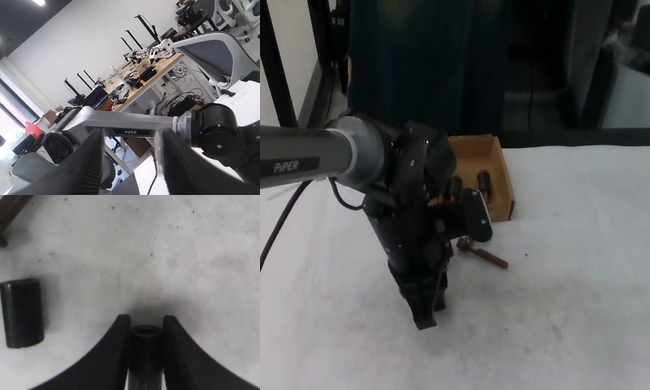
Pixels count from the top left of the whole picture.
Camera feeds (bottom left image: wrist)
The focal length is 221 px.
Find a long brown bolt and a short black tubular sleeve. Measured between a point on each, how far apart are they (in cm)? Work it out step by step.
Long brown bolt: pixel (18, 197), depth ≈ 10.6 cm
Short black tubular sleeve: pixel (145, 353), depth ≈ 10.3 cm
Difference in the image plane ≈ 9.5 cm
Depth difference = 10.6 − 10.3 = 0.3 cm
Total distance = √(difference in the image plane² + depth difference²) = √(9.5² + 0.3²) = 9.5 cm
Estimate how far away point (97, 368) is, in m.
0.069
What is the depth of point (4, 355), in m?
0.130
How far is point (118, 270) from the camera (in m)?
0.124
